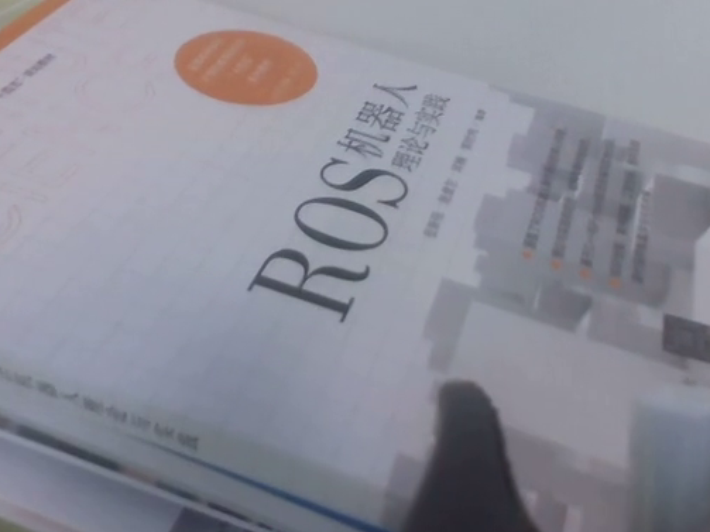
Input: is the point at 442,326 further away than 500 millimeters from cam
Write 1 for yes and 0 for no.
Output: 0
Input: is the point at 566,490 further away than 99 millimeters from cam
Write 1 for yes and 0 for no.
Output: 1
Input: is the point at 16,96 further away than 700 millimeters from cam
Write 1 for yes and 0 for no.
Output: 0
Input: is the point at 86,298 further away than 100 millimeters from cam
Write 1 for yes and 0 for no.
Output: 1
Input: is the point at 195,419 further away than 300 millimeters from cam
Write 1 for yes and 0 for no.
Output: 0
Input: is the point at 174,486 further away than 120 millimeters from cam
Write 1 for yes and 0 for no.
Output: 1
